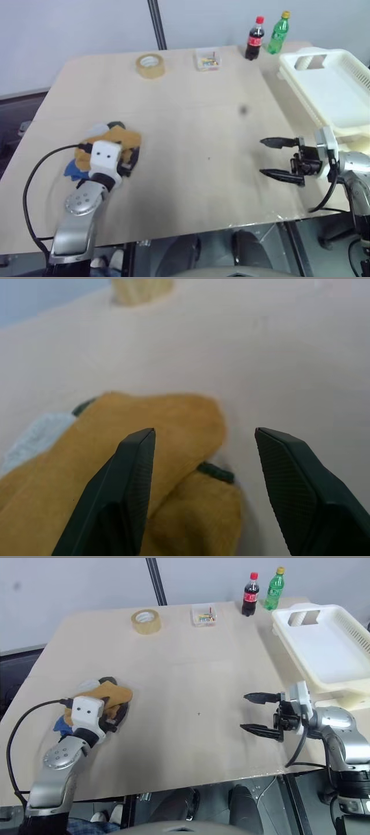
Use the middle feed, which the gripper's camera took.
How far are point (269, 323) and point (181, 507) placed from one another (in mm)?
217

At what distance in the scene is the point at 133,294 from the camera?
14.85 inches

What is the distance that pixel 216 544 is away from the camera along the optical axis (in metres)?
0.094

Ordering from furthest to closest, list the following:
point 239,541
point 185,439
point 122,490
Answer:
point 185,439 → point 239,541 → point 122,490

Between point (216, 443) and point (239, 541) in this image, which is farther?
point (216, 443)

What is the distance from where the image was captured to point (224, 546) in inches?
3.71

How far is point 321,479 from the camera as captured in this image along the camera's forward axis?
2.48 inches

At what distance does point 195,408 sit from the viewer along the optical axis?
0.147 m

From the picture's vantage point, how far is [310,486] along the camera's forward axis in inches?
2.43

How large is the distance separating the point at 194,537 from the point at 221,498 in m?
0.022

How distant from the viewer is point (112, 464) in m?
0.069

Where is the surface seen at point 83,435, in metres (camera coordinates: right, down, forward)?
(-0.057, 0.010, 0.126)

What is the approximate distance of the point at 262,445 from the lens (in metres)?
0.098

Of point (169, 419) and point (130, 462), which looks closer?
point (130, 462)

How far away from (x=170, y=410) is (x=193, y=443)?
2.8 centimetres

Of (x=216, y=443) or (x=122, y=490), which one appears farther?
(x=216, y=443)

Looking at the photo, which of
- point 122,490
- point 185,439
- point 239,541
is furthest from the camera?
point 185,439

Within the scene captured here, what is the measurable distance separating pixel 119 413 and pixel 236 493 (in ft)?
0.268

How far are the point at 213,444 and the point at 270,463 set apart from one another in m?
0.050

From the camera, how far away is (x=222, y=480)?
0.117m

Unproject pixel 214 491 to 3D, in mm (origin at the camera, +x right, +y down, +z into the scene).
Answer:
(14, 36, 112)

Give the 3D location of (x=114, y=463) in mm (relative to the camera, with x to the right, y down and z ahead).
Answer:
(-22, 14, 69)

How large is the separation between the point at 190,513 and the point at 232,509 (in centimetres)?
1.9
